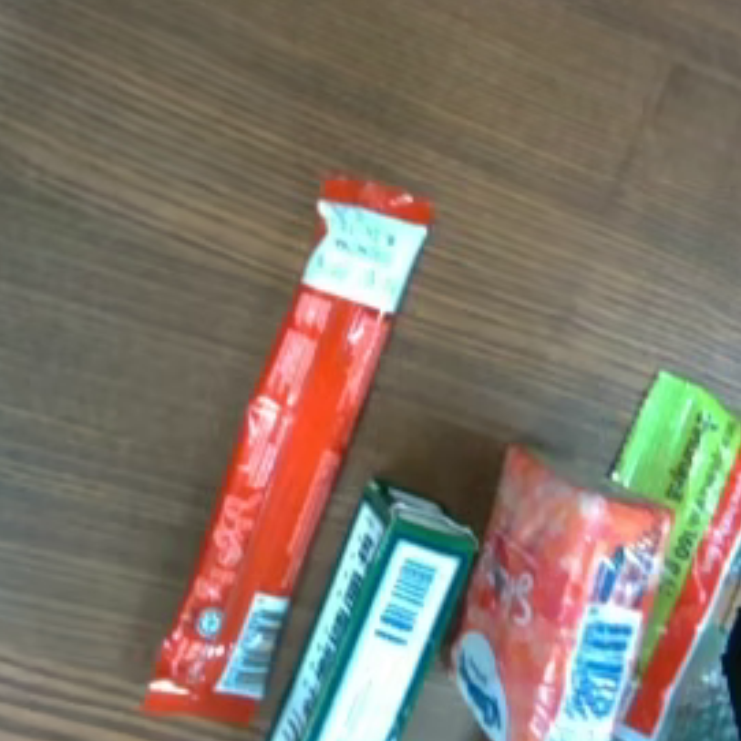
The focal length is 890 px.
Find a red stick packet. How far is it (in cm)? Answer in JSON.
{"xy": [217, 652], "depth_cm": 24.1}
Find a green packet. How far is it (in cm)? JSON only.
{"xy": [397, 581], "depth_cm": 22.3}
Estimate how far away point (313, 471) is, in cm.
24.0
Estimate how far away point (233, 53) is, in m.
0.233
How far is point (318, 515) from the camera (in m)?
0.243
